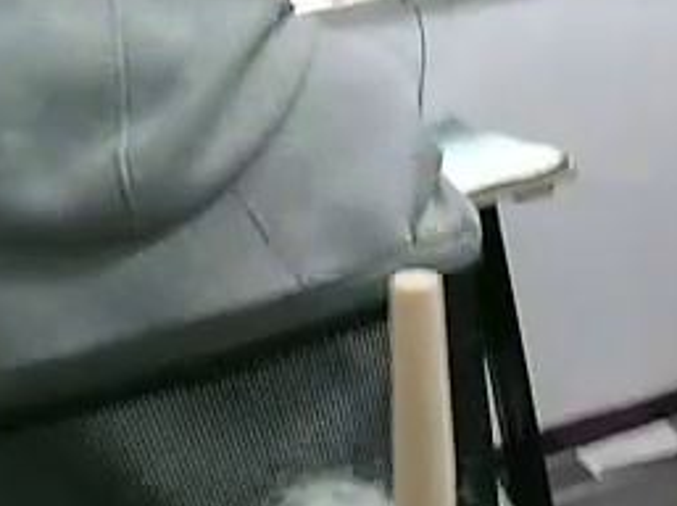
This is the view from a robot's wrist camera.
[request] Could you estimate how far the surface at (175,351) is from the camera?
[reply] around 1.9 feet
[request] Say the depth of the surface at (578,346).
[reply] around 6.9 feet
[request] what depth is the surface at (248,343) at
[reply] around 1.9 feet
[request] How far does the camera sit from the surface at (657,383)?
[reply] around 7.0 feet
